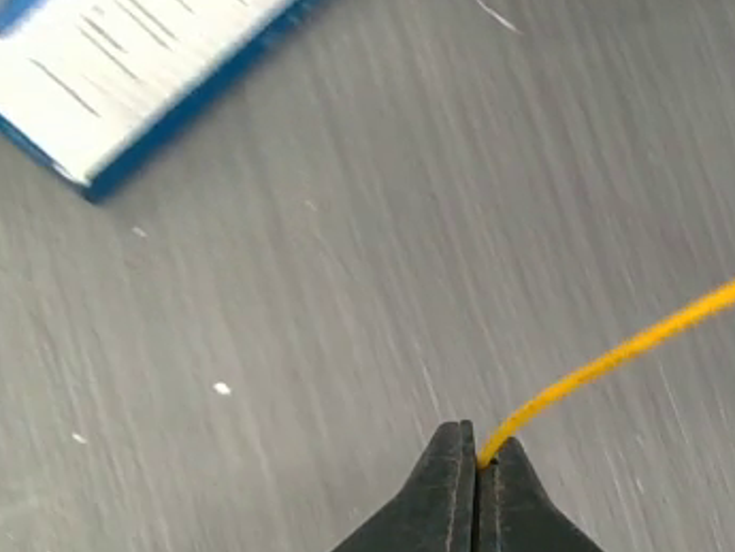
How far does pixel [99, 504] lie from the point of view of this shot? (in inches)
14.5
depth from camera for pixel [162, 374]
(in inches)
15.1
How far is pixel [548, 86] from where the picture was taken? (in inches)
17.5
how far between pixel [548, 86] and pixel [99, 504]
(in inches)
11.8
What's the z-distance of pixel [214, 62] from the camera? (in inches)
15.3
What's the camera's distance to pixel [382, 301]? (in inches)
15.9
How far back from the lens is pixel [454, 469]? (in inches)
4.7
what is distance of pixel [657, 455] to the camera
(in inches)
15.8
